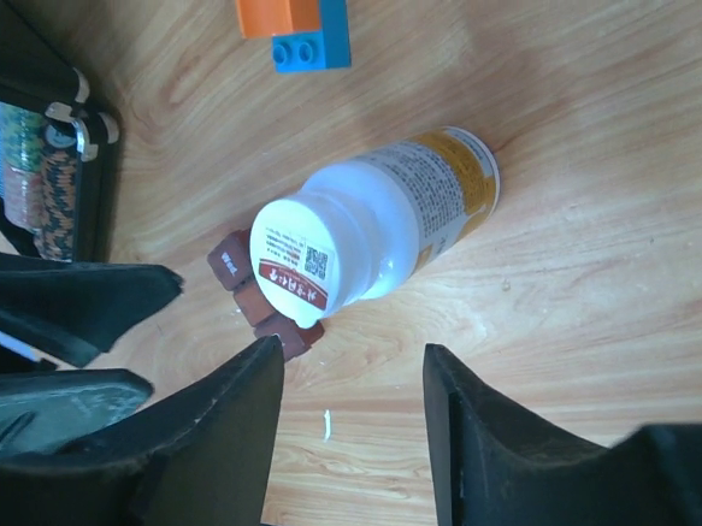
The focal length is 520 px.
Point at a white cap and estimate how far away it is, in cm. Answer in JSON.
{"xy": [311, 253], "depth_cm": 15.4}
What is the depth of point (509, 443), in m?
0.073
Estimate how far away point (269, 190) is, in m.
0.314
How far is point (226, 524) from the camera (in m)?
0.097
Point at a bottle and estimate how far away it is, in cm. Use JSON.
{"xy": [393, 204], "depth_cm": 16.6}
